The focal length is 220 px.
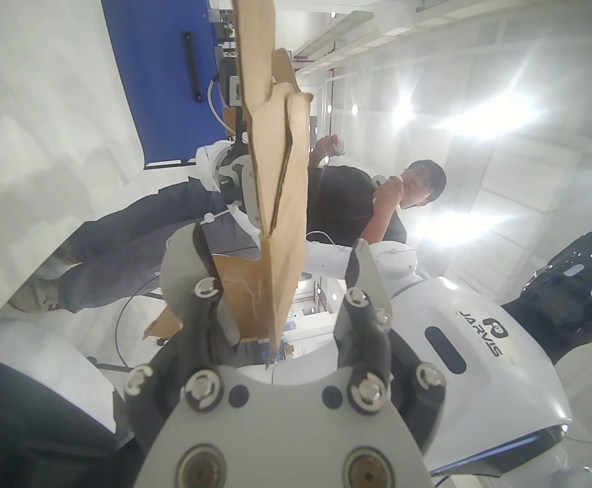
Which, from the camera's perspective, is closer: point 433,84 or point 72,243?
point 72,243

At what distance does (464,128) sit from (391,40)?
2.790m

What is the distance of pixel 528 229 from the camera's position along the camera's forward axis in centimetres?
313.6

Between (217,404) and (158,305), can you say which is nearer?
(217,404)

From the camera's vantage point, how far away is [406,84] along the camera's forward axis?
4.659m

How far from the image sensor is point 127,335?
1317 millimetres

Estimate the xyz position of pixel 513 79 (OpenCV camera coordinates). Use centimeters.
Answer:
(344.9, -250.9, 298.2)

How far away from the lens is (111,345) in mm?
1170

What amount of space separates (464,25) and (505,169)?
265.4 centimetres

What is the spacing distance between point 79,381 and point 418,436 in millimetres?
799

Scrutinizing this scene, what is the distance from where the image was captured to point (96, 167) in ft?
1.061

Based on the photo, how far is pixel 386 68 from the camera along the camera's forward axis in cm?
502.0

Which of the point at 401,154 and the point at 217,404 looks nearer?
the point at 217,404

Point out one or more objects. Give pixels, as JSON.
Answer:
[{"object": "thin carton panel", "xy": [277, 185]}]

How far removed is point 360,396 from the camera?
0.058 m

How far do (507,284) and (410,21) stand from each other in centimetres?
513.9

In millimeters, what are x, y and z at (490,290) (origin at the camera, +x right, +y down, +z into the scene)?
(3565, 821, 3716)

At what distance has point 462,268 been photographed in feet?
13.524
